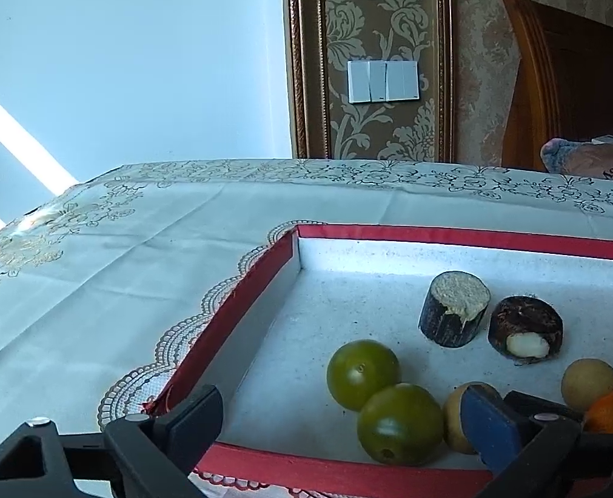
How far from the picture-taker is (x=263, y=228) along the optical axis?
417mm

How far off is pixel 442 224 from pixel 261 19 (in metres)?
0.63

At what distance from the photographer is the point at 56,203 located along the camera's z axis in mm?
588

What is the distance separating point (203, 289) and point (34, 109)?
67.6cm

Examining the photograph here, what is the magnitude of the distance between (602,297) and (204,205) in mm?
397

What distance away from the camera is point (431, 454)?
166 millimetres

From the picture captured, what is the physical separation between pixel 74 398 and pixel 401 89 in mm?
902

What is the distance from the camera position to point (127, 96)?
79.4cm

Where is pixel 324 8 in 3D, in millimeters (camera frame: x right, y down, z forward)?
(27, -477, 812)

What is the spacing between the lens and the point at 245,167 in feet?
2.12

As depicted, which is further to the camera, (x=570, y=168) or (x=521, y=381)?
(x=570, y=168)

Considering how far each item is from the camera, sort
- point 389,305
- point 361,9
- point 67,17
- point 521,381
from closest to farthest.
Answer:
point 521,381
point 389,305
point 67,17
point 361,9

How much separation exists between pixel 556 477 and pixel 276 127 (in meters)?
0.88

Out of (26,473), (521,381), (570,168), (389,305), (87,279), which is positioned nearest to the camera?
(26,473)

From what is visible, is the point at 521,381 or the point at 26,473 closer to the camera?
the point at 26,473

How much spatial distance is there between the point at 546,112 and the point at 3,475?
49.19 inches

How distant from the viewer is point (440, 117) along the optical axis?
1.01 meters

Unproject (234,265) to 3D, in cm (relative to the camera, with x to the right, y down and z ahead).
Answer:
(-5.6, 1.2, 35.3)

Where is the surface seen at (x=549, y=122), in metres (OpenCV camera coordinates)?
(0.627, -0.346, 1.042)

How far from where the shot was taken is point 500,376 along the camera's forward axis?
8.36 inches

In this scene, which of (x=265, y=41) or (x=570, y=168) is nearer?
(x=265, y=41)

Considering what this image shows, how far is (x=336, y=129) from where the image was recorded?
919 millimetres

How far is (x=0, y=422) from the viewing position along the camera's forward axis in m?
0.20
